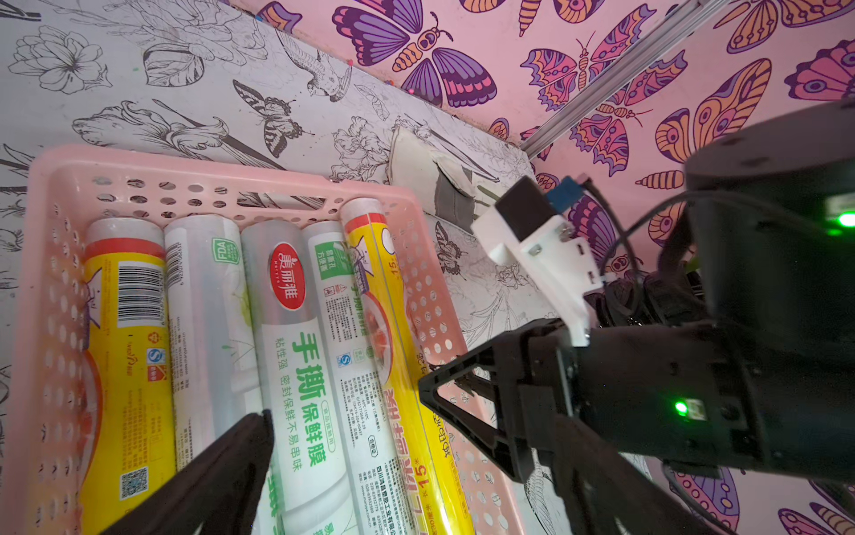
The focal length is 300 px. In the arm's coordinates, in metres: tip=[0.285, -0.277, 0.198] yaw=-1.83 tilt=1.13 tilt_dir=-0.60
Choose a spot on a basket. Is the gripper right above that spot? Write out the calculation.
Basket: at (87, 183)
Where the gripper would land: (289, 447)
Gap right in the image ≈ -0.144 m
Gap up in the image ≈ 0.118 m
Image right, in the arm's axes = (cos(yaw), sin(yaw)) = (cos(-1.83), sin(-1.83)) = (-0.256, -0.967)
Image up, in the arm's axes = (-sin(yaw), cos(yaw)) = (0.967, -0.256)
Move = gap right × image right + gap up × image up = -0.144 × (-0.256, -0.967) + 0.118 × (0.967, -0.256) = (0.151, 0.109) m
Target = tip + move = (0.285, -0.277) + (0.151, 0.109) = (0.436, -0.168) m
Distance to move = √(0.151² + 0.109²) = 0.186 m
Lined up (within 0.02 m)? 0.186 ≥ 0.02, so no
